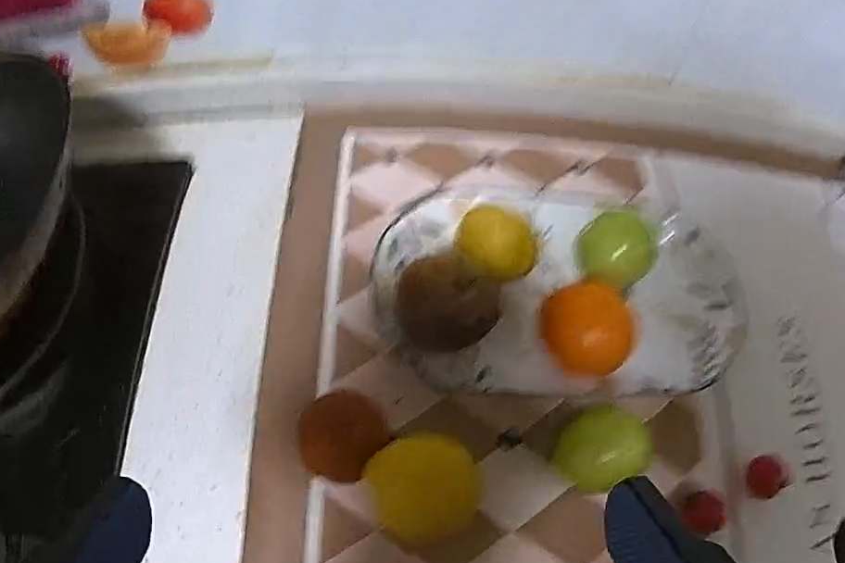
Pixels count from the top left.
- the lemon at (x=424, y=479) distance from lens: 28.7 cm.
- the reddish orange at (x=589, y=332) distance from lens: 32.9 cm.
- the green apple at (x=614, y=244) distance from lens: 36.0 cm.
